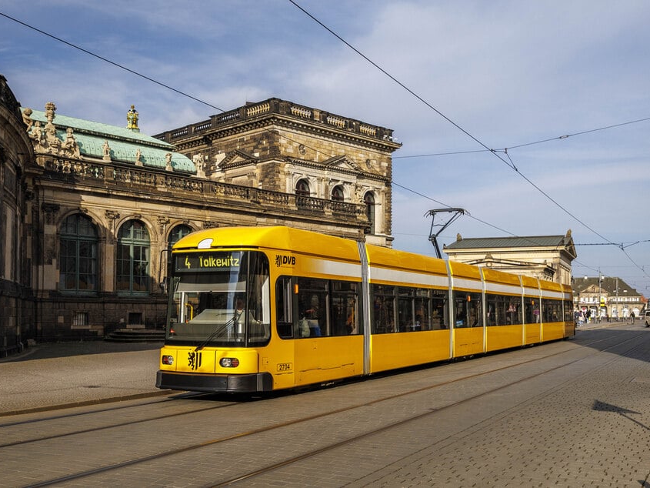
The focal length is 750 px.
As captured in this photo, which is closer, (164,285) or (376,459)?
(376,459)

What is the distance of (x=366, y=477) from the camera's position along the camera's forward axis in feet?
25.3

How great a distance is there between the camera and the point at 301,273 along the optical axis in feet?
49.3

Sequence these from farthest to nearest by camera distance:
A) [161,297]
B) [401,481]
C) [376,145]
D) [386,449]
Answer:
[376,145], [161,297], [386,449], [401,481]

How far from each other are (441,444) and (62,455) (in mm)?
4586

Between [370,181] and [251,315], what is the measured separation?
47.3 metres

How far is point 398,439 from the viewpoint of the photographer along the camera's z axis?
9851 millimetres

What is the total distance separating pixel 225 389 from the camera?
516 inches

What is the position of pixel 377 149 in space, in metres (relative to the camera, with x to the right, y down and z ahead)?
(4.24, -7.65, 61.00)

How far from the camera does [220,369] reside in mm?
13378

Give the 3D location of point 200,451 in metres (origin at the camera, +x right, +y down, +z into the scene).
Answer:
(-1.49, 2.49, 9.00)

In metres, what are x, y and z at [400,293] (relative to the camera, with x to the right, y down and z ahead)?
(1.97, 1.29, 19.61)

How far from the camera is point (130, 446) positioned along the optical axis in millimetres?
9264

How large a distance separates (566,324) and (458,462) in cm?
3584

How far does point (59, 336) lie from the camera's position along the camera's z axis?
30.7m

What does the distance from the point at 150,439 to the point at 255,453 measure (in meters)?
1.72

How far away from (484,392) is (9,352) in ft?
51.3

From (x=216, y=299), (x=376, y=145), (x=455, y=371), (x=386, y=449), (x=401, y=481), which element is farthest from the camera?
(x=376, y=145)

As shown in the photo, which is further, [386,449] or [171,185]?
[171,185]

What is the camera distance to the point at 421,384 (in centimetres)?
1700

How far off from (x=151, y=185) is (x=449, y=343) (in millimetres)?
17546

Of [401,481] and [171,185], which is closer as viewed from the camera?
[401,481]

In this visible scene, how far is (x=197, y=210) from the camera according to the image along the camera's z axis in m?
36.2
